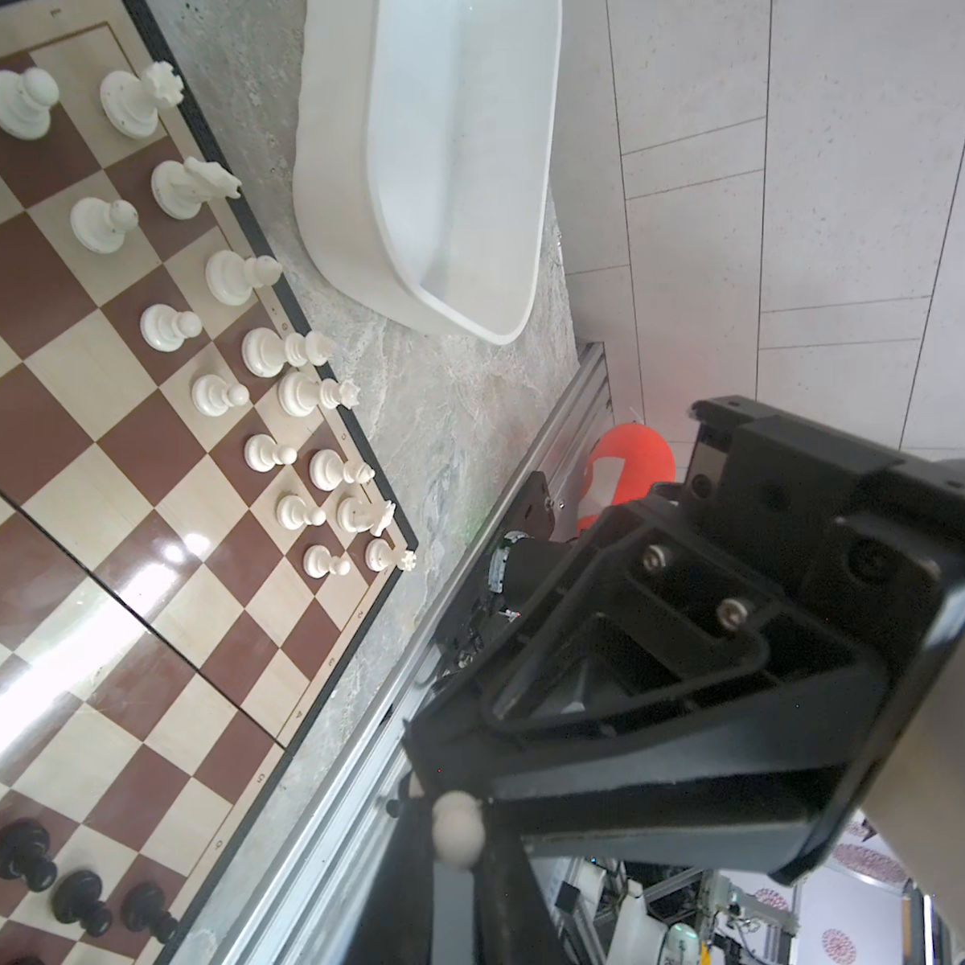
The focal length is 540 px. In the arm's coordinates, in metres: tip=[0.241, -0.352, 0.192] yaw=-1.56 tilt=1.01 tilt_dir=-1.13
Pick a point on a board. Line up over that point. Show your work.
Board: pixel (1, 571)
Where the gripper would land: (39, 644)
Gap right in the picture: about -0.009 m
Gap up in the picture: about 0.025 m
Picture right, in the arm's axes = (cos(yaw), sin(yaw)) = (cos(-1.56), sin(-1.56)) = (0.011, -1.000)
Picture up, in the arm's axes = (-sin(yaw), cos(yaw)) = (1.000, 0.011)
Move = gap right * picture right + gap up * picture up = -0.009 * (0.011, -1.000) + 0.025 * (1.000, 0.011) = (0.025, 0.009) m
Goal = tip + move = (0.241, -0.352) + (0.025, 0.009) = (0.266, -0.343) m
Length of the move = sqrt(0.025^2 + 0.009^2) = 0.027 m
Lined up already (within 0.02 m)? 0.027 >= 0.02, so no
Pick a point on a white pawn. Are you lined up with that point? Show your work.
White pawn: pixel (17, 95)
Where the gripper would land: (39, 644)
Gap right in the picture: about 0.000 m
Gap up in the picture: about 0.159 m
Picture right, in the arm's axes = (cos(yaw), sin(yaw)) = (cos(-1.56), sin(-1.56)) = (0.011, -1.000)
Picture up, in the arm's axes = (-sin(yaw), cos(yaw)) = (1.000, 0.011)
Move = gap right * picture right + gap up * picture up = 0.000 * (0.011, -1.000) + 0.159 * (1.000, 0.011) = (0.159, 0.002) m
Goal = tip + move = (0.241, -0.352) + (0.159, 0.002) = (0.400, -0.350) m
Length of the move = sqrt(0.159^2 + 0.002^2) = 0.159 m
Lined up (within 0.02 m)? 0.159 >= 0.02, so no
